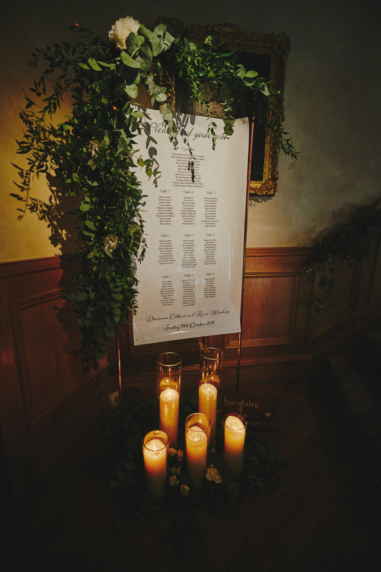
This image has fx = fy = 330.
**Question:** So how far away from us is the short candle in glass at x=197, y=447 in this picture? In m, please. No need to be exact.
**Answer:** 1.09 m.

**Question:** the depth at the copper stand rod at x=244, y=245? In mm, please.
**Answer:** 1334 mm.

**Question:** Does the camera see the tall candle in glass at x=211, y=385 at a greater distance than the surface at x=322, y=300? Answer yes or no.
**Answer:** No.

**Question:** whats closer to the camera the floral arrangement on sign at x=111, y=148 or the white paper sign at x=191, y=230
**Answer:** The floral arrangement on sign.

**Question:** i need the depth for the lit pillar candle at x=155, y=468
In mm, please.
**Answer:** 1058 mm.

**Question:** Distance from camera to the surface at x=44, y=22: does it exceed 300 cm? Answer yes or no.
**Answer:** No.

